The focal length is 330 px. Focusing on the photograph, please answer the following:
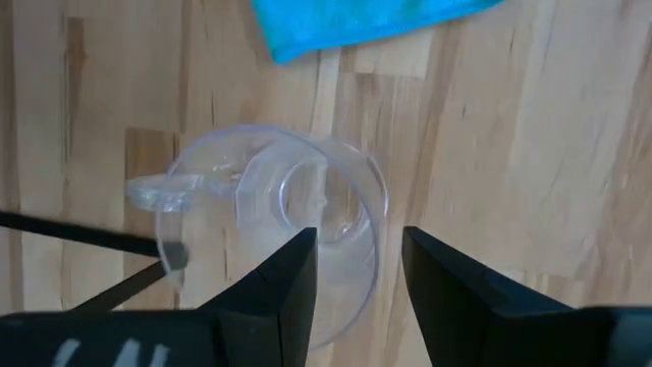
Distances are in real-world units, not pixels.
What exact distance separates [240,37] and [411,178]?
0.121 m

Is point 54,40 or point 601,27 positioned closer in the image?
point 601,27

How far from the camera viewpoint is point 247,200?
19.5 cm

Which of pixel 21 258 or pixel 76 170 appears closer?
pixel 76 170

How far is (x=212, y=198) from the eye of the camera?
0.657 ft

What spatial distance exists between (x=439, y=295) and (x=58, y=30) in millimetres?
267

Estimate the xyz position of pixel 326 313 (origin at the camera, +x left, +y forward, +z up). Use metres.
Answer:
(0.003, 0.196, -0.075)

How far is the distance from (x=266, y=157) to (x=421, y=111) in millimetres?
87

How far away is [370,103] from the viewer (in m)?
0.173

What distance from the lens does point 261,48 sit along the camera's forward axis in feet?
0.595

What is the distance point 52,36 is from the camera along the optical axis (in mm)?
209

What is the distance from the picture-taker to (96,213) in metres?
0.221

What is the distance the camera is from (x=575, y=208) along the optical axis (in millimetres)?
159

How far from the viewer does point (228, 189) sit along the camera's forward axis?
0.644 ft

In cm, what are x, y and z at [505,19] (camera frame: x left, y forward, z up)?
(-8.1, 15.4, 7.8)

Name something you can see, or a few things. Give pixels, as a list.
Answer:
- small clear glass [296,218]

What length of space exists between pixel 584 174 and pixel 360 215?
0.110m

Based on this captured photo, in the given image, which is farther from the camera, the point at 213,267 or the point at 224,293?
the point at 213,267
